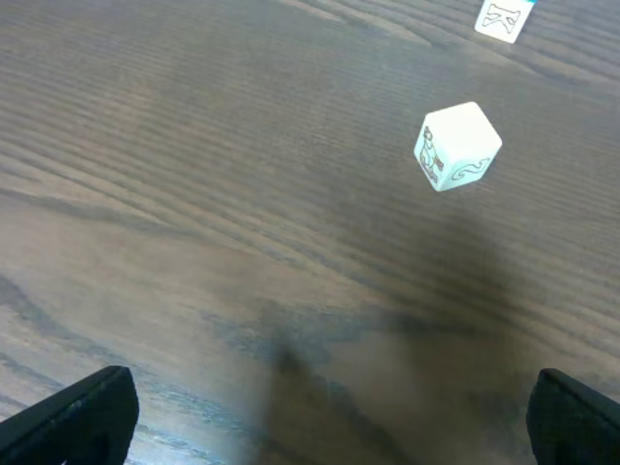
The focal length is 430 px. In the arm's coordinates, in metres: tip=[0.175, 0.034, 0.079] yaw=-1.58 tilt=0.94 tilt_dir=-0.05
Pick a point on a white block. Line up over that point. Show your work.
White block: at (460, 141)
Spot straight below the gripper: (313, 424)
Offset right in the picture ≈ 0.068 m
Offset up in the picture ≈ 0.125 m
Picture right, in the arm's axes = (cos(yaw), sin(yaw)) = (cos(-1.58), sin(-1.58)) = (-0.009, -1.000)
Picture up, in the arm's axes = (-sin(yaw), cos(yaw)) = (1.000, -0.009)
Move = offset right × picture right + offset up × picture up = 0.068 × (-0.009, -1.000) + 0.125 × (1.000, -0.009) = (0.124, -0.069) m
Goal = tip + move = (0.175, 0.034) + (0.124, -0.069) = (0.299, -0.035) m
Length of the move = √(0.124² + (-0.069)²) = 0.142 m
Lined up before the move (within 0.02 m)? 0.142 ≥ 0.02, so no
